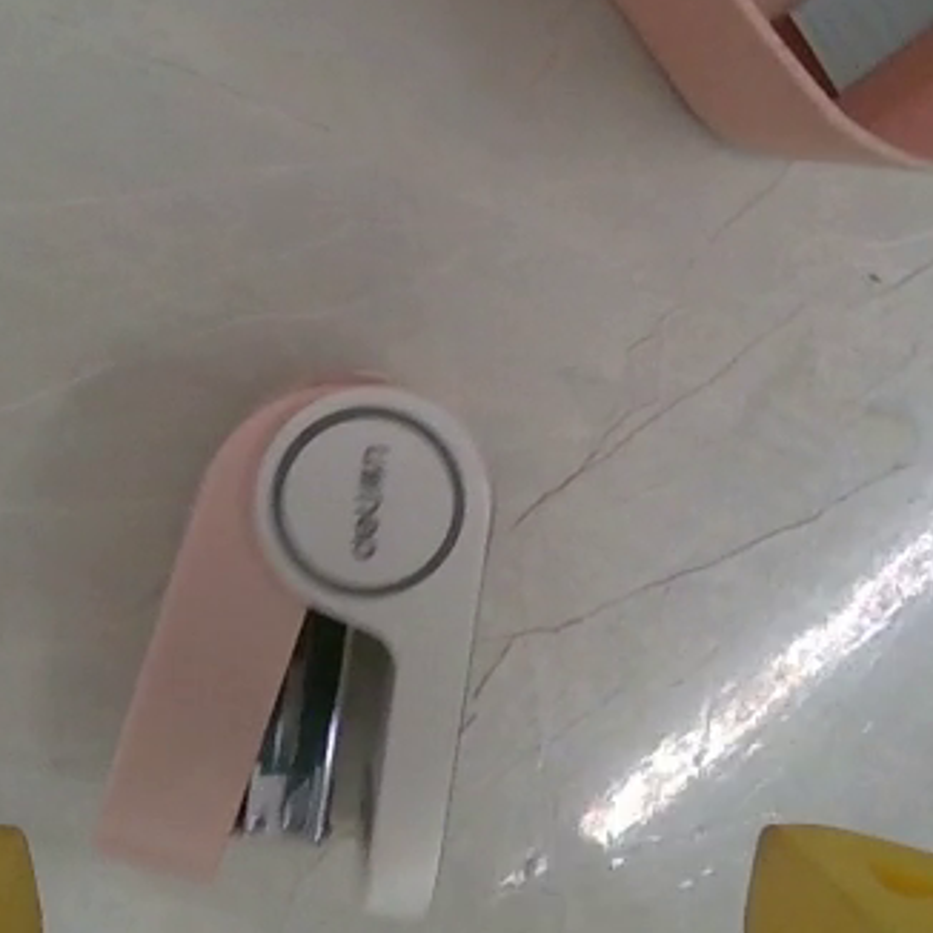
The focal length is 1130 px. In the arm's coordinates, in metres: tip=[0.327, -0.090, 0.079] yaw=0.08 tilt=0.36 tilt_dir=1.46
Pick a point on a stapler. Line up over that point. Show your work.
Stapler: pixel (339, 516)
Spot straight below the gripper: (370, 745)
Error right in the image: about -0.003 m
Error up in the image: about 0.026 m
Image right, in the arm's axes = (cos(yaw), sin(yaw)) = (cos(0.08), sin(0.08)) = (0.997, 0.080)
Image up, in the arm's axes = (-sin(yaw), cos(yaw)) = (-0.080, 0.997)
Move = error right * image right + error up * image up = -0.003 * (0.997, 0.080) + 0.026 * (-0.080, 0.997) = (-0.005, 0.026) m
New position = tip + move = (0.327, -0.090) + (-0.005, 0.026) = (0.322, -0.064) m
Length of the move = sqrt((-0.005)^2 + 0.026^2) = 0.026 m
Lined up before the move (within 0.02 m)? 0.026 >= 0.02, so no
